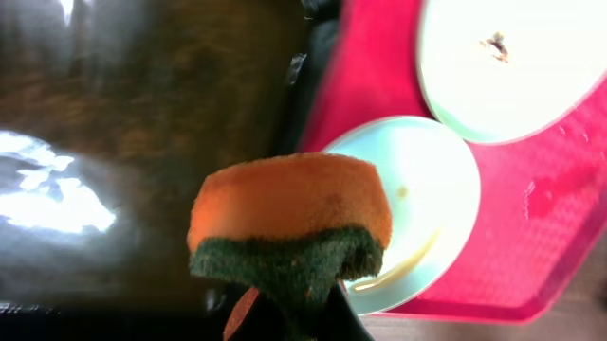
Which is the closer of the two, the spot at pixel (557, 267) or the spot at pixel (359, 148)? -> The spot at pixel (359, 148)
10 centimeters — is the spot at pixel (113, 199) closer than that to the camera? -> No
Need the closer of the spot at pixel (362, 211) and the spot at pixel (188, 83) to the camera. -> The spot at pixel (362, 211)
